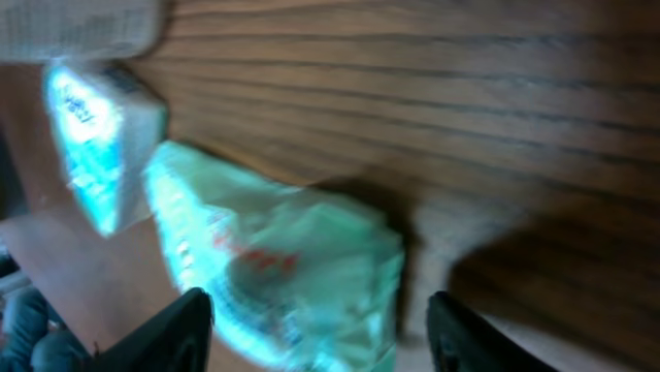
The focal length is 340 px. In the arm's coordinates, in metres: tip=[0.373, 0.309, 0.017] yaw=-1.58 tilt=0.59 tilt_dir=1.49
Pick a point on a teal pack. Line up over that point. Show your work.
Teal pack: at (290, 252)
Going straight down, the gripper lands at: (326, 307)
Error right in the picture ≈ -0.012 m
Error up in the picture ≈ 0.014 m
Picture right, in the arm's axes = (cos(yaw), sin(yaw)) = (cos(-1.58), sin(-1.58)) = (-0.009, -1.000)
Picture up, in the arm's axes = (-sin(yaw), cos(yaw)) = (1.000, -0.009)
Move = error right × picture right + error up × picture up = -0.012 × (-0.009, -1.000) + 0.014 × (1.000, -0.009) = (0.014, 0.012) m
Goal = tip + move = (0.373, 0.309) + (0.014, 0.012) = (0.387, 0.321) m
Distance to move = √(0.014² + 0.012²) = 0.018 m
Lined up before the move (within 0.02 m)? 0.018 < 0.02, so yes
